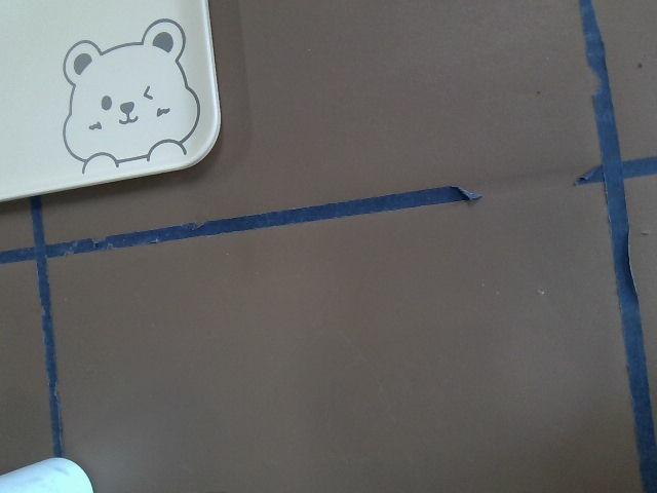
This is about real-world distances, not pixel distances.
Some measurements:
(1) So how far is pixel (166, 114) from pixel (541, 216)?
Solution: Roughly 256 mm
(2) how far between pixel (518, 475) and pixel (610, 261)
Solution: Roughly 136 mm
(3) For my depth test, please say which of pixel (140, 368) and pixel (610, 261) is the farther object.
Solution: Pixel (140, 368)
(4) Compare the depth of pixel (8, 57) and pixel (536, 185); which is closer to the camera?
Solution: Pixel (536, 185)
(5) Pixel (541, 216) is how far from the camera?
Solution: Roughly 278 mm
